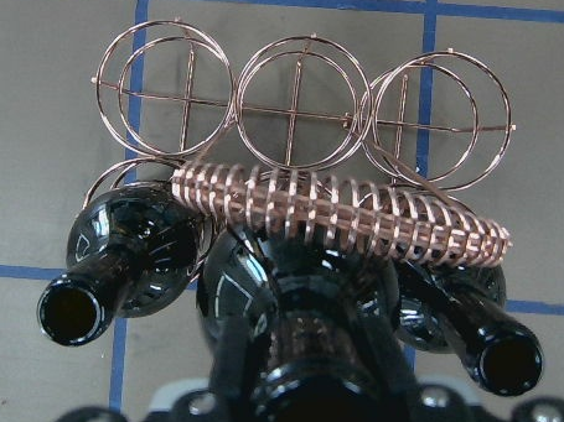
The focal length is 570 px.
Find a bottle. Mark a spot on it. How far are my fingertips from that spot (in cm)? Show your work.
Where the fingertips would meet: pixel (304, 351), depth ≈ 16.0 cm
Bottle: pixel (138, 245), depth ≈ 28.2 cm
Forward = object depth - fingertip depth = 28.2 - 16.0 = 12.2 cm
Right of the fingertips ≈ -7.3 cm
Down from the fingertips ≈ -0.6 cm
Total distance = √(forward² + right² + down²) = √(12.2² + (-7.3)² + (-0.6)²) = 14.2 cm
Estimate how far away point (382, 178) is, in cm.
47.2
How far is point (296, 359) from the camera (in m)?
0.12
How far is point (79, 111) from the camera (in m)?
0.47
